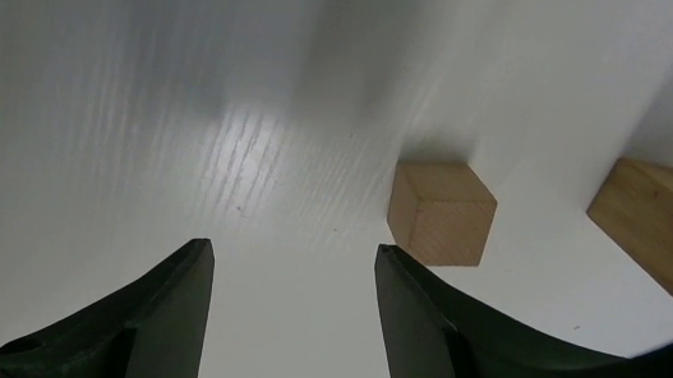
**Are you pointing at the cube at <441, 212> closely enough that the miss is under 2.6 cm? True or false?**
False

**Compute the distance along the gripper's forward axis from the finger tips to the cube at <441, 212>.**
About 2.7 cm

